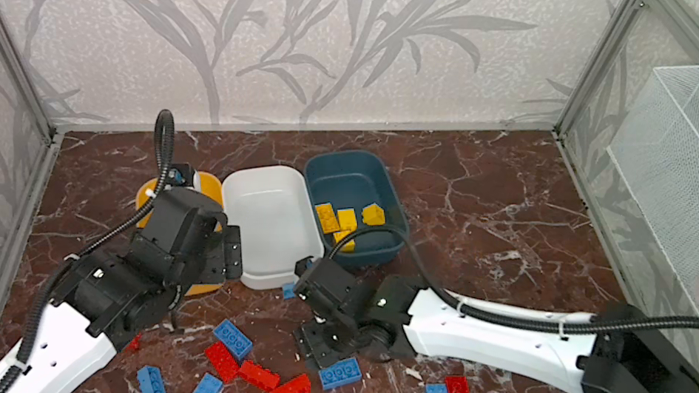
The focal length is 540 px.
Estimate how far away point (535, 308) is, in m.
0.958
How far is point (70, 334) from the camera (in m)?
0.460
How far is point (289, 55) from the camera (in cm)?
113.0
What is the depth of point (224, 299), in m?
0.967
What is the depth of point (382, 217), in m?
1.065
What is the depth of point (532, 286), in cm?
98.5
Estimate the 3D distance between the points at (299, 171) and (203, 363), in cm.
39.5
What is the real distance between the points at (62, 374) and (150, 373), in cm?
43.3
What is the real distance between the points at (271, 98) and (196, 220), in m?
0.711
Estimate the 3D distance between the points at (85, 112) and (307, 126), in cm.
50.7
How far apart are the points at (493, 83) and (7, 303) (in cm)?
106.7
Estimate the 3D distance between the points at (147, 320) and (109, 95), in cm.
82.3
